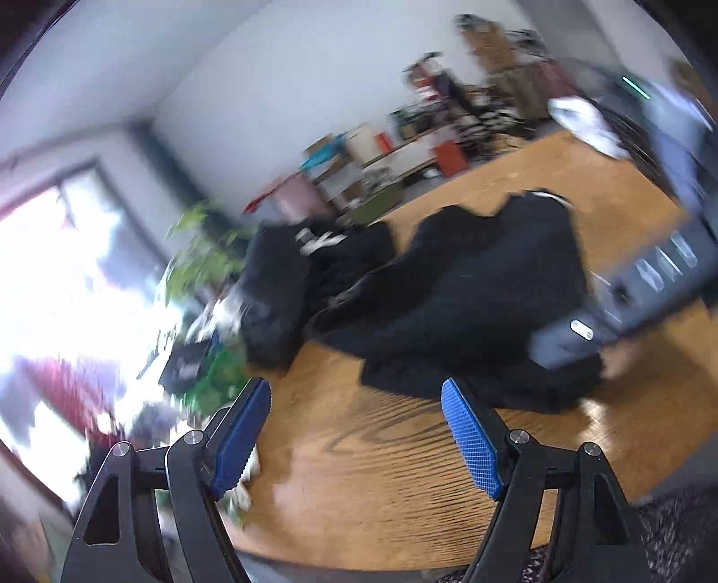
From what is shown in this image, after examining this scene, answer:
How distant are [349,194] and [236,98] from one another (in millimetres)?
1730

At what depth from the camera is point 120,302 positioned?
1815mm

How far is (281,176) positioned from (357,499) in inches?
116.95

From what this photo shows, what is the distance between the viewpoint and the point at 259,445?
0.334 meters

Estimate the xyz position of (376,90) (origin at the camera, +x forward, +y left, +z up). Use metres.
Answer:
(2.049, -0.200, 2.060)

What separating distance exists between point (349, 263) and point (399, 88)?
8.442 feet

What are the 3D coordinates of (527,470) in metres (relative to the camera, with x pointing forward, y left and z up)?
(0.055, -0.047, -0.044)

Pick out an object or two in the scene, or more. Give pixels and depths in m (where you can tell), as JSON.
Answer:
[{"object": "round wooden table", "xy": [382, 471], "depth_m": 0.213}, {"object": "white cloth", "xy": [584, 126]}, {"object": "green plant", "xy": [202, 251]}]

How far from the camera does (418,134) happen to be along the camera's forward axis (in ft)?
6.667

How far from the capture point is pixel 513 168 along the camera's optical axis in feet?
1.615

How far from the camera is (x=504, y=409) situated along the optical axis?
18.6 cm

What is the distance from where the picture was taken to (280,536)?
202 mm

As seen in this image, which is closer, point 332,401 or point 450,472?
point 450,472

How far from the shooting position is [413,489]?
183 millimetres

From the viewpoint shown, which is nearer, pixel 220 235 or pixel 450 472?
pixel 450 472

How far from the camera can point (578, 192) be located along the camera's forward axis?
303 mm

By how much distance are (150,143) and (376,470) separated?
3805 mm

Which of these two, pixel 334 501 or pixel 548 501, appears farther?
pixel 334 501
